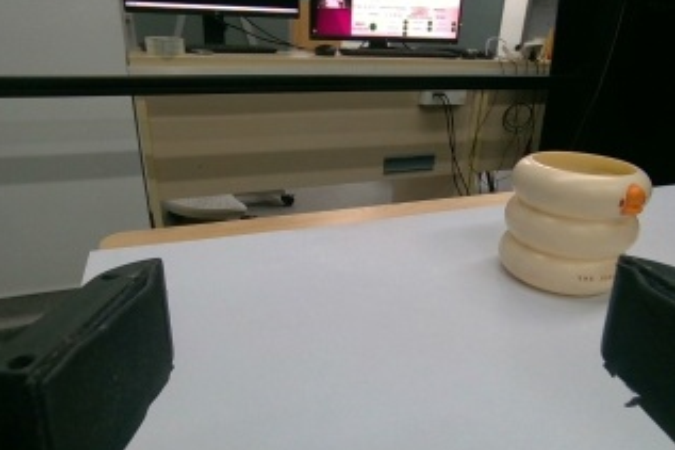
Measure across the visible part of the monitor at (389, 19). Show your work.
Real size ≈ 61.3 cm
Endpoints: (309, 19), (461, 19)
Size in pixels = 461 - 309 = 152 px
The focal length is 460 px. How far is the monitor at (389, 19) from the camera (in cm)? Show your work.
Depth = focal length * real size / size in pixels = 460 * 61.3 / 152 = 185.5 cm
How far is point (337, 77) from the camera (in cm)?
116.9
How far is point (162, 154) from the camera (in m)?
1.40
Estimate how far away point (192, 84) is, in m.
1.06
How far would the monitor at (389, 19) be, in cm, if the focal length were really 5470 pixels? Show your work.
Depth = focal length * real size / size in pixels = 5470 * 61.3 / 152 = 2206.0 cm
